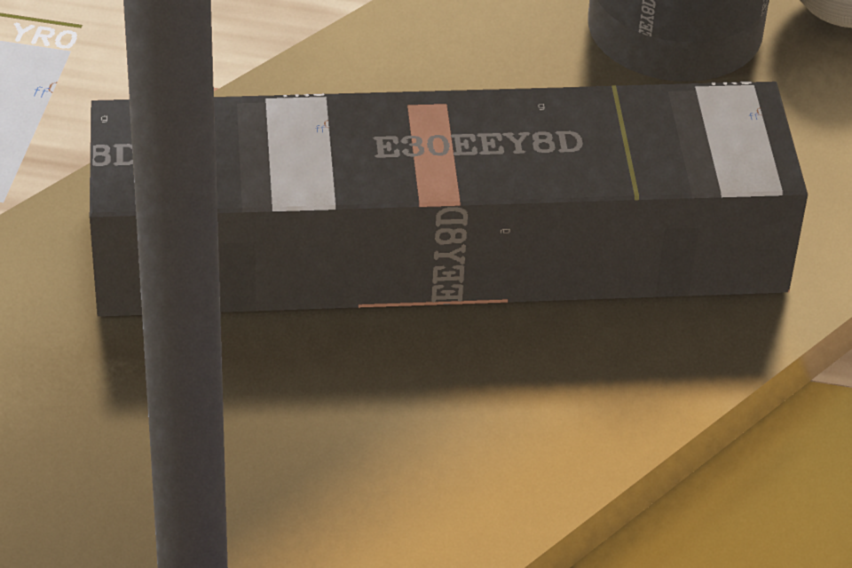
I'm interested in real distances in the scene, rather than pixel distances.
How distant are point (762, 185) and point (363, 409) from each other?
0.120 metres

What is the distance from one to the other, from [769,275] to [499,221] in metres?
0.078

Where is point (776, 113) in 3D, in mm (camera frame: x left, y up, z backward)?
(-94, 46, -686)

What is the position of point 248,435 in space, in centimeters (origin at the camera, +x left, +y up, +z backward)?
(4.5, -3.8, -64.8)

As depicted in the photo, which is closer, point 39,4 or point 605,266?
point 605,266

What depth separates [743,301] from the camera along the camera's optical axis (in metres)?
0.688

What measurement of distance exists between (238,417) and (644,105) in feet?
0.458

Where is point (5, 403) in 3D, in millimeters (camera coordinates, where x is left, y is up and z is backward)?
(108, -31, -652)

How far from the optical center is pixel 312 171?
0.663 m

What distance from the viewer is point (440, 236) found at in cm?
66.4

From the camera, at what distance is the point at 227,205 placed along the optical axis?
65.3cm

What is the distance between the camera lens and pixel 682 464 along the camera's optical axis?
2.155ft

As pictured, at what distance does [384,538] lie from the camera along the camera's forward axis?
2.052 ft

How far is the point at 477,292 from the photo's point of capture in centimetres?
68.0

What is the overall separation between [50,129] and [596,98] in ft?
0.554

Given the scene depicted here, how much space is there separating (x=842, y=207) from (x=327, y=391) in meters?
0.161

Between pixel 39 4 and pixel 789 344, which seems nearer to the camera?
pixel 789 344

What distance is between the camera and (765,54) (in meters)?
0.763

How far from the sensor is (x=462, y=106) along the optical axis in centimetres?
68.4

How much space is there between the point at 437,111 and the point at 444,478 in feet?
0.341
